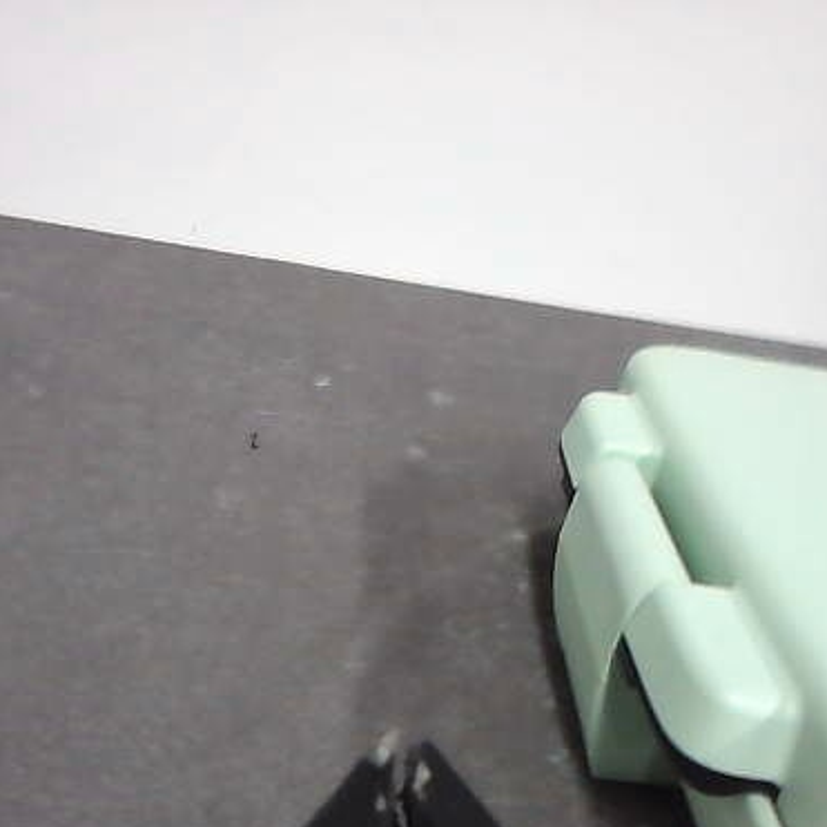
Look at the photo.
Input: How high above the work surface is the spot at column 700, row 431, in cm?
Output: 8.7 cm
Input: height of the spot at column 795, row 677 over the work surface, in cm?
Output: 8.2 cm
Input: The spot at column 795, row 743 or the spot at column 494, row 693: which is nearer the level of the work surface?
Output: the spot at column 494, row 693
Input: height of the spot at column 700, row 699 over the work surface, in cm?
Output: 7.3 cm
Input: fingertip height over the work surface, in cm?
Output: 12.6 cm
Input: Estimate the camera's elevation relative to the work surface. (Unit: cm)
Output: 21.4 cm
